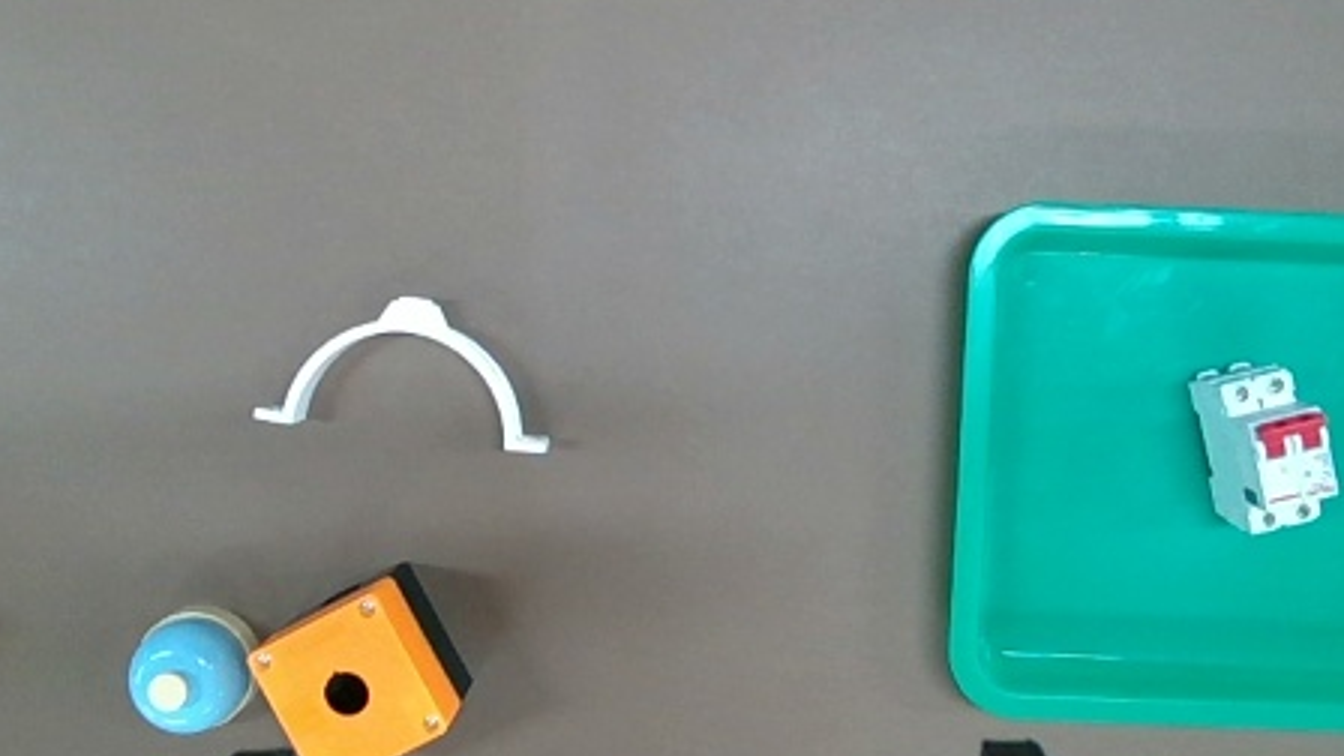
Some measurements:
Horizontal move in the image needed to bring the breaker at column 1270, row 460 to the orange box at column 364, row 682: left.
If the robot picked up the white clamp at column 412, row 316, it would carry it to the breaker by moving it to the right in the frame.
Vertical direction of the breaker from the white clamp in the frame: down
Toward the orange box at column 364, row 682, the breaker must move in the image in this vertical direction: down.
